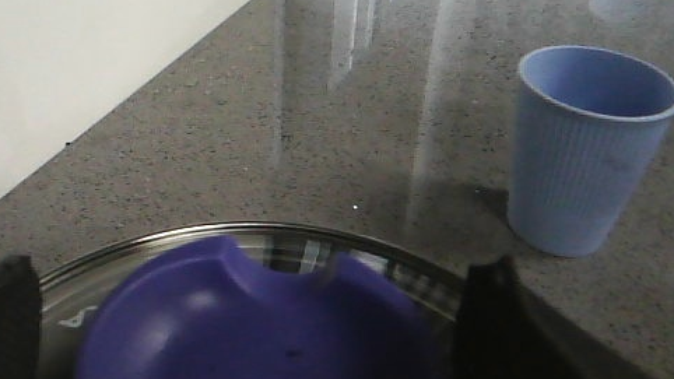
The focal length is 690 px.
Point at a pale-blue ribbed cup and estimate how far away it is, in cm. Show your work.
Pixel: (579, 199)
Edges: (588, 253), (603, 48)
Size in the image = √((603 − 588)² + (253 − 48)²) = 206 px
True size ≈ 12.2 cm
Depth = focal length × true size ÷ size in the image = 690 × 12.2 ÷ 206 = 40.9 cm
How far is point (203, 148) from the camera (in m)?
0.501
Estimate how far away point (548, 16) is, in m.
0.707
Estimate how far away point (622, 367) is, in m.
0.084
